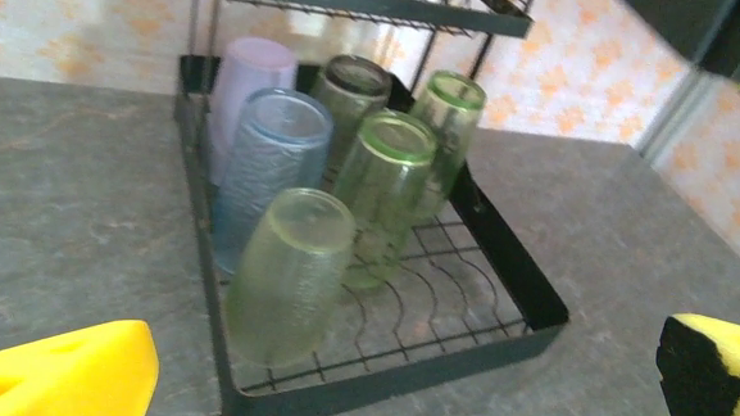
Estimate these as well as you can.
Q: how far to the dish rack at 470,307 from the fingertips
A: ~39.3 cm
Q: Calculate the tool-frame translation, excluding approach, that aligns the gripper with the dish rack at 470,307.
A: 5.6 cm right, 25.8 cm down
